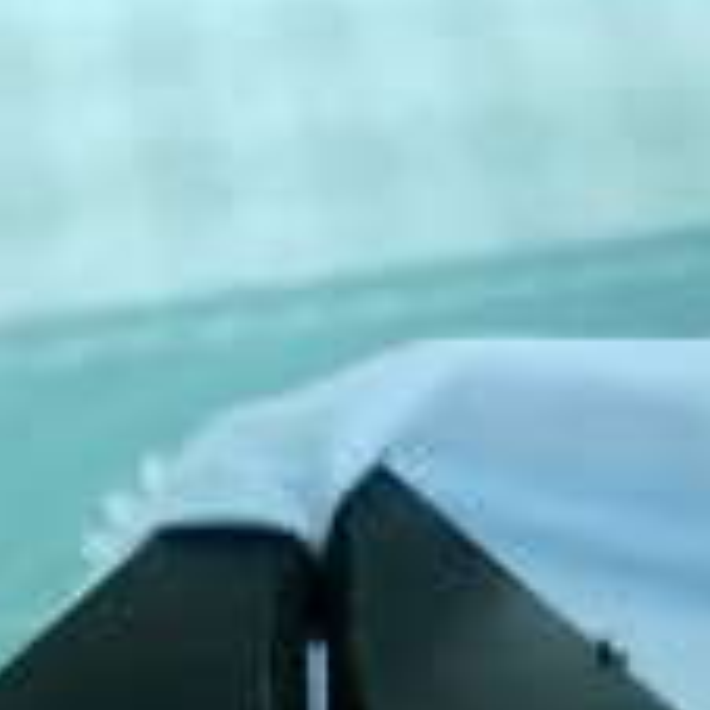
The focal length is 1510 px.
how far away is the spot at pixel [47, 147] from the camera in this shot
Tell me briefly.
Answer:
The spot at pixel [47, 147] sits 70.6 centimeters from the camera.
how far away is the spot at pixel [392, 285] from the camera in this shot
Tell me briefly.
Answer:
The spot at pixel [392, 285] sits 69.6 centimeters from the camera.
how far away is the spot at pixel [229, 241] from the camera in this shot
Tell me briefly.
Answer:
The spot at pixel [229, 241] sits 69.6 centimeters from the camera.
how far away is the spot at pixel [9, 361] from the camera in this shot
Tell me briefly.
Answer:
The spot at pixel [9, 361] sits 65.9 centimeters from the camera.
